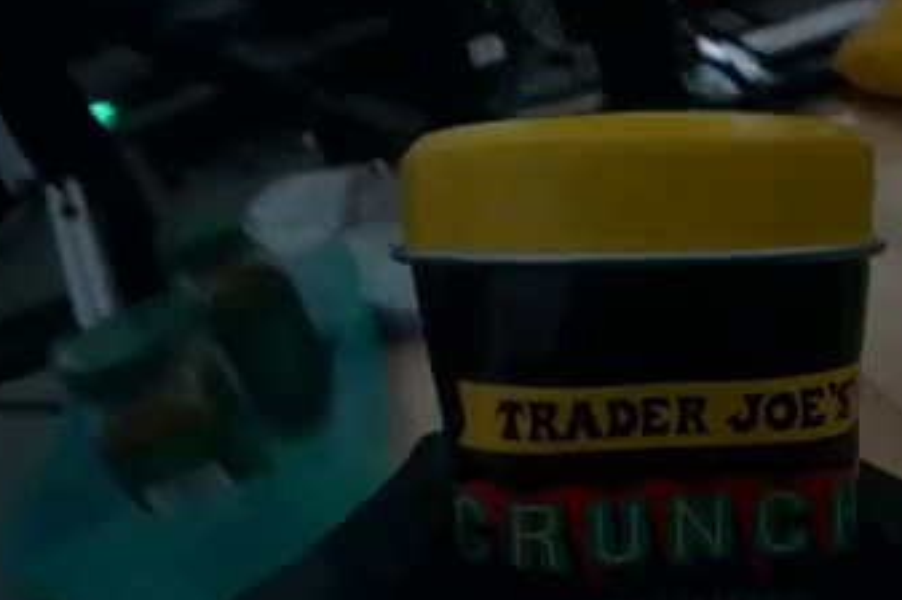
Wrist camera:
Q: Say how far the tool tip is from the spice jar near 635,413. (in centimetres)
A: Close to 3.6 centimetres.
